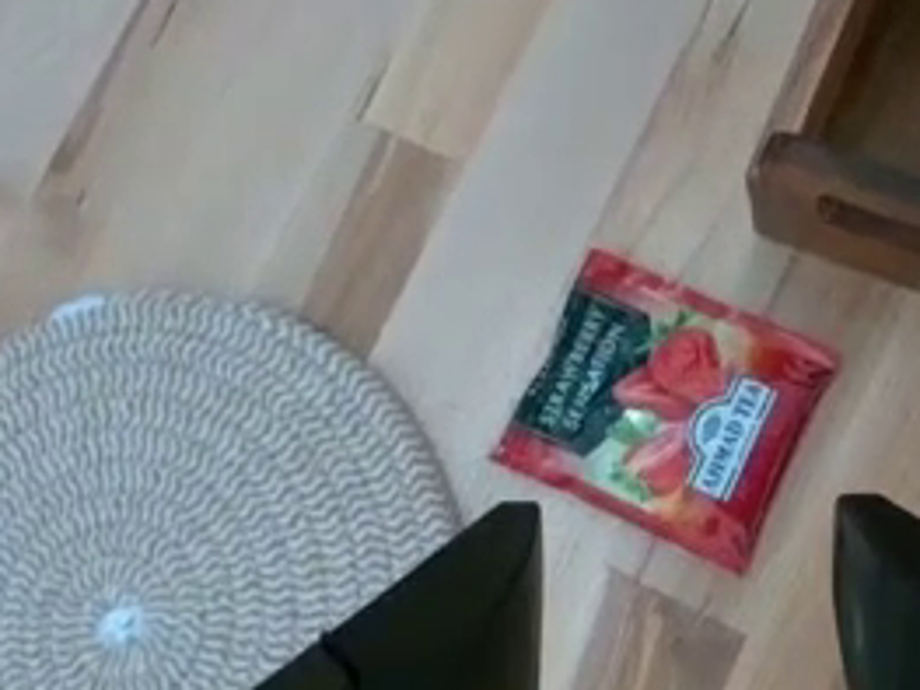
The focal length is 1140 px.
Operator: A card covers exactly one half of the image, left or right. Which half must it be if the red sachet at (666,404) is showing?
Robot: Left
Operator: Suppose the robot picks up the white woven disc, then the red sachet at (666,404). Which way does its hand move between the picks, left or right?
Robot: Right
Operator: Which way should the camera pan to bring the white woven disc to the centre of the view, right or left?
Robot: Left
